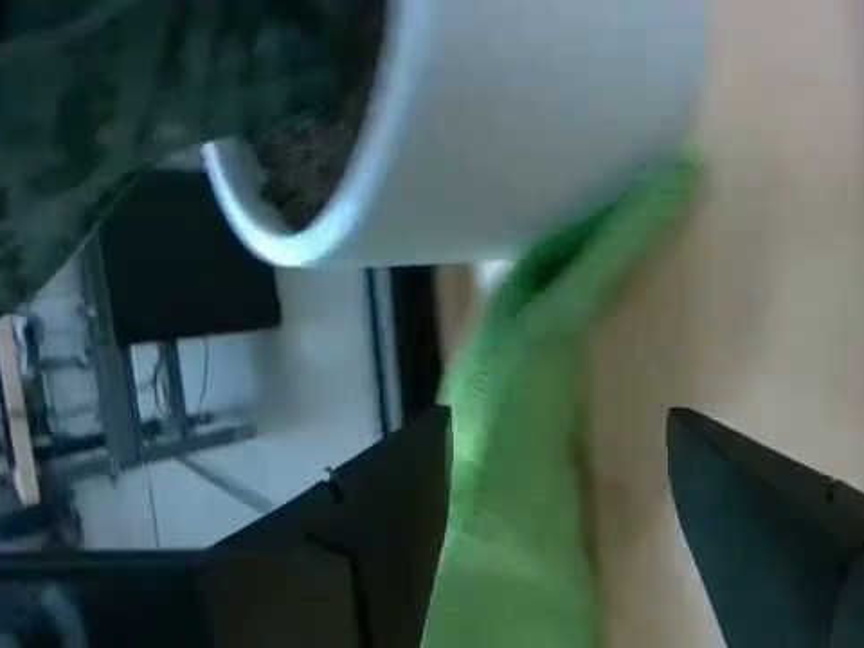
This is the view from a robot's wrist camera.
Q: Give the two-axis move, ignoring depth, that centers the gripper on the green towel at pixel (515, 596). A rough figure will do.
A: left: 8 millimetres, then down: 64 millimetres
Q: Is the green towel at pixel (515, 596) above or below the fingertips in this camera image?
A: below
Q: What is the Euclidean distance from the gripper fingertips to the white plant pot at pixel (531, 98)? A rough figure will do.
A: 60 millimetres
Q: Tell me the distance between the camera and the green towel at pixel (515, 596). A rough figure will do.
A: 155 millimetres
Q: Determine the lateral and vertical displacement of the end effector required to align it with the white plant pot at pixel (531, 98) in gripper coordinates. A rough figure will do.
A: left: 6 millimetres, then up: 58 millimetres
